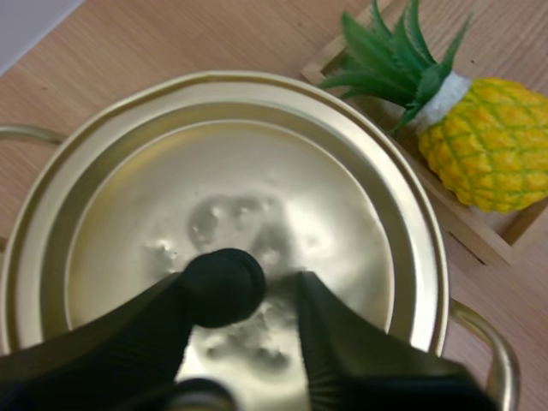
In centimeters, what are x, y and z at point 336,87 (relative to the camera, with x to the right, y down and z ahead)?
(3.0, -6.3, 17.8)

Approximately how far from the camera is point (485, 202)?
0.538 feet

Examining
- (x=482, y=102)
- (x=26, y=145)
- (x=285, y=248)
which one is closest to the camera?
(x=285, y=248)

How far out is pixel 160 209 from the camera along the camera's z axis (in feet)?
0.437

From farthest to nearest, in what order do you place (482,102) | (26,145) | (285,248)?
1. (26,145)
2. (482,102)
3. (285,248)

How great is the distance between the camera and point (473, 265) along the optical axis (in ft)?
0.671

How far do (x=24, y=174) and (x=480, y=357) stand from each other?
0.304m

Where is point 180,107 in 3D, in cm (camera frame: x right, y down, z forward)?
(-4.1, -4.0, 13.7)

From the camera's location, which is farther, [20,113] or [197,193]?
[20,113]

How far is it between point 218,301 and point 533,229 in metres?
0.179

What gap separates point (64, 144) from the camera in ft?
0.428

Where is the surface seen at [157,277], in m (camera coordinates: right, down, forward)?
(-0.047, 0.028, 0.128)

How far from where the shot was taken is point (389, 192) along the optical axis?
0.445 feet

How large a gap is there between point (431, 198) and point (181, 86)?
145 mm

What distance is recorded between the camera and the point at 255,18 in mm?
222

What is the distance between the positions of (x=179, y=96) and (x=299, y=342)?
0.109m

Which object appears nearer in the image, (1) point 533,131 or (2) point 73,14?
(1) point 533,131

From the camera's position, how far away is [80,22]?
0.220 m

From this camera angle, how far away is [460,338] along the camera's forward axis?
20.0cm

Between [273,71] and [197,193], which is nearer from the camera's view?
[197,193]

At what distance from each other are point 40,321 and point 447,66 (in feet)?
0.675

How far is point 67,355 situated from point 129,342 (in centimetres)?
1.5

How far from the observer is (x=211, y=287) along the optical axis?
4.03 inches
